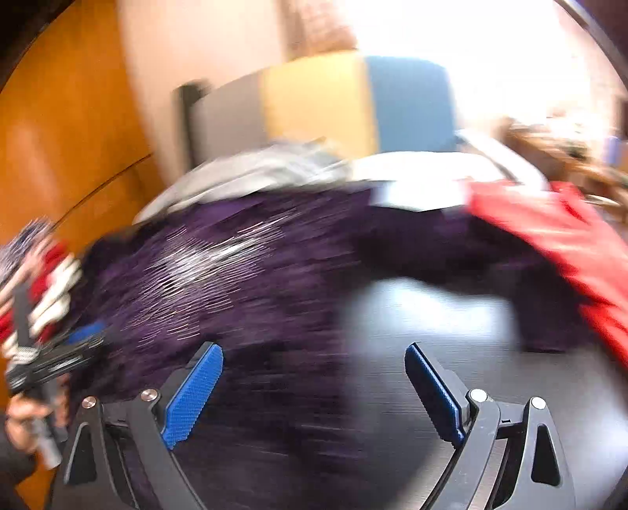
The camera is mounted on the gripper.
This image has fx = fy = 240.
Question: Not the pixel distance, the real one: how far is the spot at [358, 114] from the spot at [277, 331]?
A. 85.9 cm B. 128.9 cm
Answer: A

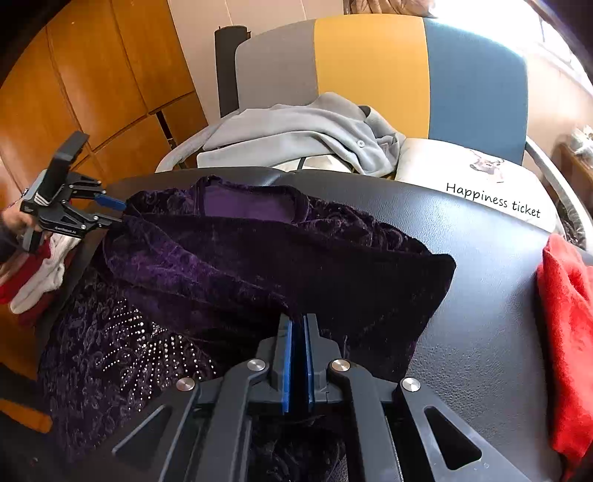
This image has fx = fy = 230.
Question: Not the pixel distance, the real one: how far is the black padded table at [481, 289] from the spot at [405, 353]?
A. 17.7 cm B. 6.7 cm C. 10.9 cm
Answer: C

